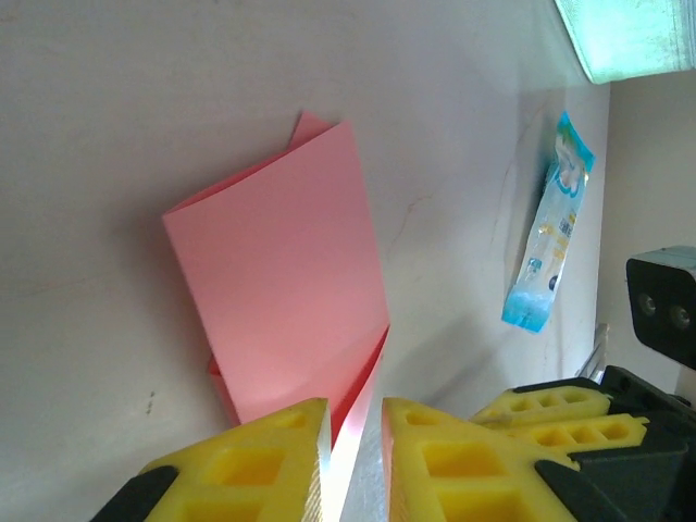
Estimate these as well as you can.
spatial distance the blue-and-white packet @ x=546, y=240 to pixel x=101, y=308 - 32.4 cm
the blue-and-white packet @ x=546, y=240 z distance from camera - 34.5 cm
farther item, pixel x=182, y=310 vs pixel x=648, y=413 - Pixel x=648, y=413
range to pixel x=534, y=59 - 31.9 cm
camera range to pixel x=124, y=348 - 12.3 cm
